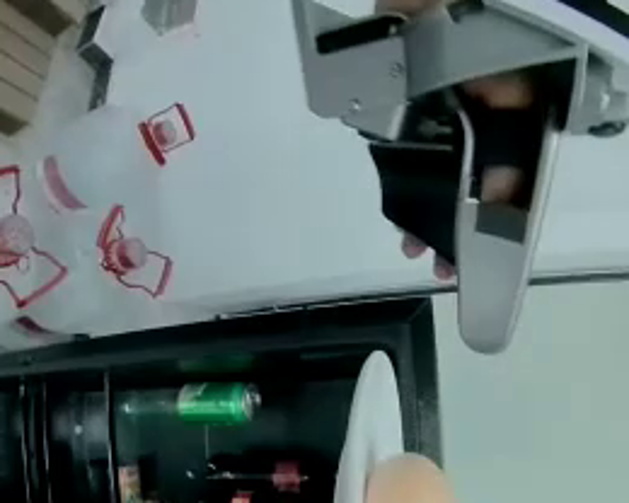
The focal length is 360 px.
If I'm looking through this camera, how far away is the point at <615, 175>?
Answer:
74.4 cm
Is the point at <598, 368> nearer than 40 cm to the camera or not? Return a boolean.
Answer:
false
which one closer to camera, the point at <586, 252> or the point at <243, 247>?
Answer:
the point at <586, 252>
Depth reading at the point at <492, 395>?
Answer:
86.5 cm
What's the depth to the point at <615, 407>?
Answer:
74.6 cm
